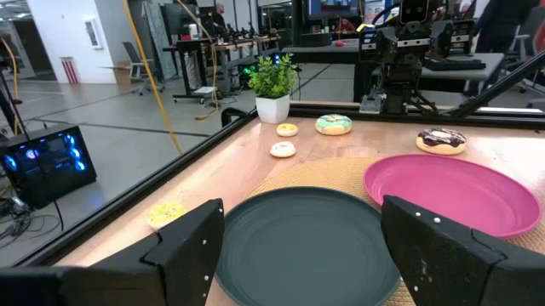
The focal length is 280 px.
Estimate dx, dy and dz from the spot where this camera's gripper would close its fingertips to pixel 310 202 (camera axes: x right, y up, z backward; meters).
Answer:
(0.037, -0.043, -0.255)

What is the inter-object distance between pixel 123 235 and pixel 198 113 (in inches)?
150.21

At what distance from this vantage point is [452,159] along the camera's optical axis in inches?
16.79

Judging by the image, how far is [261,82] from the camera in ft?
2.238

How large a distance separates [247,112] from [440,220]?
68.8 centimetres

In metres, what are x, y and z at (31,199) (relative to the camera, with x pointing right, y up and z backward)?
(-1.828, -0.328, -2.055)

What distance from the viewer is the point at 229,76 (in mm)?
4824

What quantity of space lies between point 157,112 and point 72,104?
5.645 feet

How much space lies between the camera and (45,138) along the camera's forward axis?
2092mm

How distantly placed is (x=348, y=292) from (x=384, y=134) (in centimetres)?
44.6

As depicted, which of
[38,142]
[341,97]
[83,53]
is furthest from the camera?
[83,53]

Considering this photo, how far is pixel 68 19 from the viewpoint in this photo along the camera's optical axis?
4913mm

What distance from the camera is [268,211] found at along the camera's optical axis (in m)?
0.355

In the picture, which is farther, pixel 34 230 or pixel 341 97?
pixel 341 97

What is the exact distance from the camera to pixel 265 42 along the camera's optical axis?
15.934 ft

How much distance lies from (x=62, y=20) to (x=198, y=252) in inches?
261.55

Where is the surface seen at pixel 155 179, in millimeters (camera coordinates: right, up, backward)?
(-199, -40, -459)

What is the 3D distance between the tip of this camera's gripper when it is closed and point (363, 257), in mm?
210

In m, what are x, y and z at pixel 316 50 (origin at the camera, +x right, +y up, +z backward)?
(0.173, 0.439, -1.146)

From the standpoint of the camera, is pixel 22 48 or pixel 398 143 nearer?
pixel 398 143

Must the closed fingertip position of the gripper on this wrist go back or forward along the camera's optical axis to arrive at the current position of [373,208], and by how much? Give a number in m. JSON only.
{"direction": "forward", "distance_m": 0.218}

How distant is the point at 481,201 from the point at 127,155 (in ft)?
9.899

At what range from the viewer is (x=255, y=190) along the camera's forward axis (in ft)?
1.408

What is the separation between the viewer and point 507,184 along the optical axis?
1.187ft

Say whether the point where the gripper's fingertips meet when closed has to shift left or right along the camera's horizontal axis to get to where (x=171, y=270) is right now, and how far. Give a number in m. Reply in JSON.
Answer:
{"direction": "left", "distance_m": 0.034}

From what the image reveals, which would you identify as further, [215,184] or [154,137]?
[154,137]

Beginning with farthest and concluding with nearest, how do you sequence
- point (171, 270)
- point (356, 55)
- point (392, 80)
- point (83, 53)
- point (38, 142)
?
point (83, 53) > point (38, 142) > point (356, 55) > point (392, 80) > point (171, 270)
